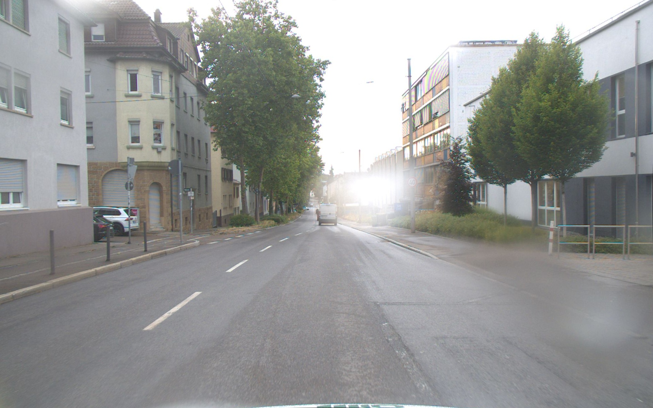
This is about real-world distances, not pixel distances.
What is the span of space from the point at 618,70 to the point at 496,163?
6.58 meters

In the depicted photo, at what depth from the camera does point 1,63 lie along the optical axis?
18051 mm

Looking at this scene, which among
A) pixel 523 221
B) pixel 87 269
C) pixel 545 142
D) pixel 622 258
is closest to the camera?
pixel 87 269

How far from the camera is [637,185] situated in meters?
22.0

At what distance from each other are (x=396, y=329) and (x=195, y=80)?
44039mm

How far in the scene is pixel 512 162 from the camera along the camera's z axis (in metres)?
22.4

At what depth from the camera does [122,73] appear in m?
36.0

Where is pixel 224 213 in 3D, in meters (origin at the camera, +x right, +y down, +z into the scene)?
(-12.13, 1.37, 61.97)

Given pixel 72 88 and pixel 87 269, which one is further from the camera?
pixel 72 88

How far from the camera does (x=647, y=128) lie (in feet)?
70.4

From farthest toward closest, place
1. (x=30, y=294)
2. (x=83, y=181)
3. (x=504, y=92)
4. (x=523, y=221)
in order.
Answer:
(x=523, y=221), (x=83, y=181), (x=504, y=92), (x=30, y=294)

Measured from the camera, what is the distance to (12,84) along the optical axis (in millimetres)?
18686

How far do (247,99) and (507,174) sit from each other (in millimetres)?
18348

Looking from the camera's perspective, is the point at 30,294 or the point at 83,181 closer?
the point at 30,294

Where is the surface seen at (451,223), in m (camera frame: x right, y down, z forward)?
(5.47, 0.98, 25.20)

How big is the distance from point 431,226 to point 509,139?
25.6 ft

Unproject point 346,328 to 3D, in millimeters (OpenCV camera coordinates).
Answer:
(182, 1525, 6884)

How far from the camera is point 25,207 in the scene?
19.6m

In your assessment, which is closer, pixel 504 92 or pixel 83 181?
pixel 504 92

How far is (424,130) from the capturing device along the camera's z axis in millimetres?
64300

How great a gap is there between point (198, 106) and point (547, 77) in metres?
36.0

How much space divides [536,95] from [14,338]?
17565 millimetres

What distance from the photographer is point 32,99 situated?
786 inches
